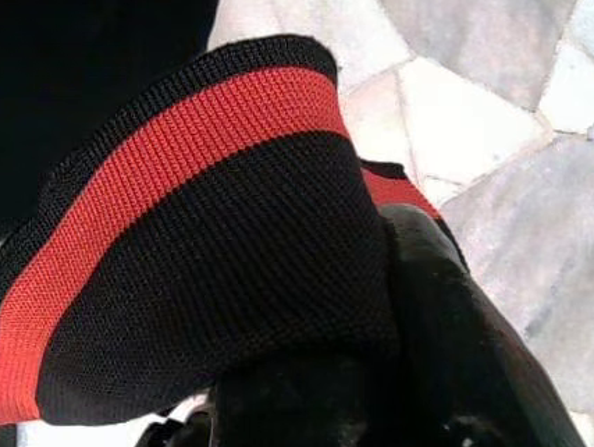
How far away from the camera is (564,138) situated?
71.9 centimetres

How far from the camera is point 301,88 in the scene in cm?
6.6

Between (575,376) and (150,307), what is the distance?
73.5 centimetres

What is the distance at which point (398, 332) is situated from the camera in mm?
61

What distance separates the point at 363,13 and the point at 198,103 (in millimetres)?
717

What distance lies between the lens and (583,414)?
0.686m

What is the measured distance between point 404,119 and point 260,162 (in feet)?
2.213

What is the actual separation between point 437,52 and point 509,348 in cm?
72.1

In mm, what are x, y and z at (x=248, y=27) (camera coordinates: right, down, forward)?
(-62, -248, 719)

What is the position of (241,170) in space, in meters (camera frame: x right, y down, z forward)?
(-0.006, -0.006, 0.062)

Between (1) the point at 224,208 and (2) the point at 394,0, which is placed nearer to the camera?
(1) the point at 224,208

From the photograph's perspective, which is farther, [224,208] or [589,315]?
[589,315]

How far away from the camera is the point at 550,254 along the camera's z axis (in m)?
0.702

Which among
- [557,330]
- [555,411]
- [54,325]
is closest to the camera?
[555,411]

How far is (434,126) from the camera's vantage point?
2.337 ft

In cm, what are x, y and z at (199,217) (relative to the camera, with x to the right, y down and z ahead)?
(-1.1, -0.1, 6.2)

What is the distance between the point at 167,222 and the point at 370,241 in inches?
0.92

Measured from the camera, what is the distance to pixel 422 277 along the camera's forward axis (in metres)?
0.065

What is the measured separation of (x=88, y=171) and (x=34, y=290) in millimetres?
21

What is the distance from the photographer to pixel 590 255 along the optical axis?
2.312 ft

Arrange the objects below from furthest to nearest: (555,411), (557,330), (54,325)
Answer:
(557,330), (54,325), (555,411)

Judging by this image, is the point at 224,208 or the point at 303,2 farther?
the point at 303,2

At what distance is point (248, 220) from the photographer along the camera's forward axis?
60 millimetres
